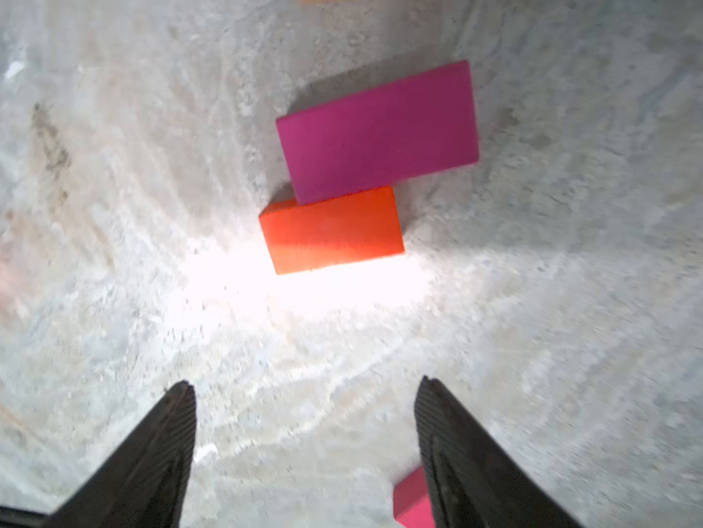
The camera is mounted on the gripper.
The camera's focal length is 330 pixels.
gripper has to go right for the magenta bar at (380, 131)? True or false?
True
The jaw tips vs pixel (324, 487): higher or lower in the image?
Higher
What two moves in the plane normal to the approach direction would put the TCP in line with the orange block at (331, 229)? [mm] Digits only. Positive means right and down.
9, -33
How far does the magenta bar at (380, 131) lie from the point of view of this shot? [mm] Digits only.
108
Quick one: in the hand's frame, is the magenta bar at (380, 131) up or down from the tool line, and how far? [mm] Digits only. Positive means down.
-65
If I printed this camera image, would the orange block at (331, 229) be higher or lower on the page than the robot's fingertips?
Higher
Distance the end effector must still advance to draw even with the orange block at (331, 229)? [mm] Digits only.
47
